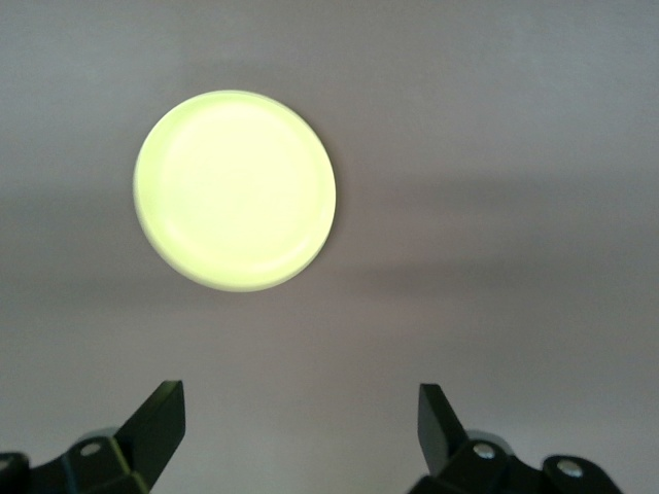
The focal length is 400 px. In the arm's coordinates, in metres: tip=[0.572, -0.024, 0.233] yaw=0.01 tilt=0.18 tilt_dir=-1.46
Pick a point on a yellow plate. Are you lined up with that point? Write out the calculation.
Yellow plate: at (234, 187)
Going straight down, the gripper lands at: (313, 238)
Error right in the image ≈ -0.074 m
Error up in the image ≈ 0.052 m
Image right, in the arm's axes = (cos(yaw), sin(yaw)) = (cos(0.01), sin(0.01)) = (1.000, 0.010)
Image up, in the arm's axes = (-sin(yaw), cos(yaw)) = (-0.010, 1.000)
Move = error right · image right + error up · image up = -0.074 · (1.000, 0.010) + 0.052 · (-0.010, 1.000) = (-0.075, 0.051) m
Goal = tip + move = (0.572, -0.024) + (-0.075, 0.051) = (0.497, 0.027) m
Length of the move = √((-0.075)² + 0.051²) = 0.091 m
Lined up (within 0.02 m)? 0.091 ≥ 0.02, so no
